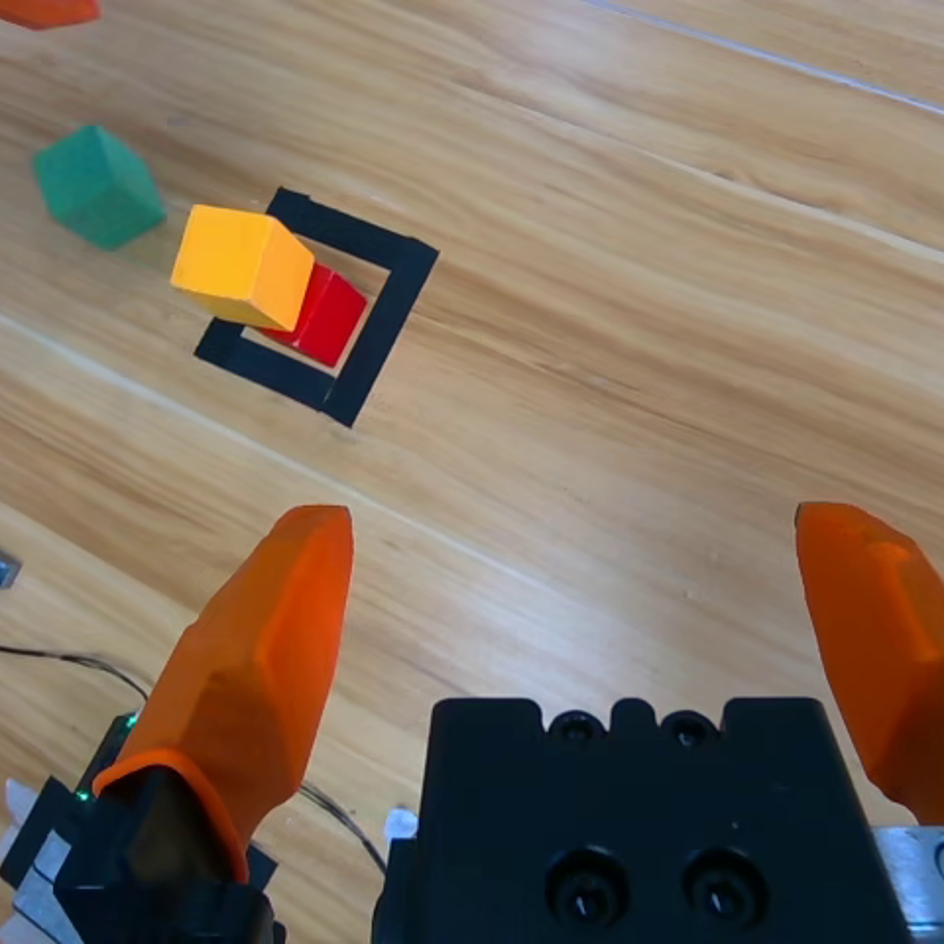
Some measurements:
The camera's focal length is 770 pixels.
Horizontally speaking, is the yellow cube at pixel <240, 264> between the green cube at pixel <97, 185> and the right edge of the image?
Yes.
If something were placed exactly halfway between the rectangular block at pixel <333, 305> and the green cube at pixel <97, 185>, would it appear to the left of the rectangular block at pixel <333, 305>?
Yes.
